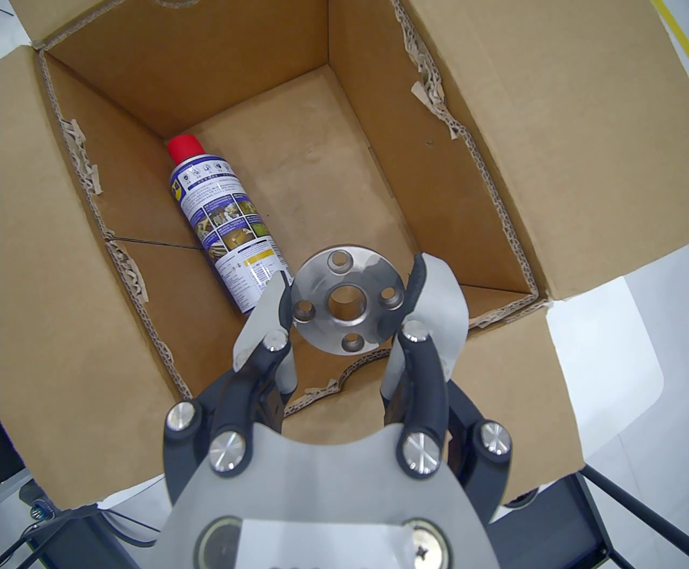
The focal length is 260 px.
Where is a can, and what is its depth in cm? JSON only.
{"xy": [206, 188], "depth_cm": 23.9}
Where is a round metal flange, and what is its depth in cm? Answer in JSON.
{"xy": [357, 328], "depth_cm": 12.6}
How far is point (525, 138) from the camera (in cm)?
13.9
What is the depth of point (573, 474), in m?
0.546
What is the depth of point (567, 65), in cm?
12.8
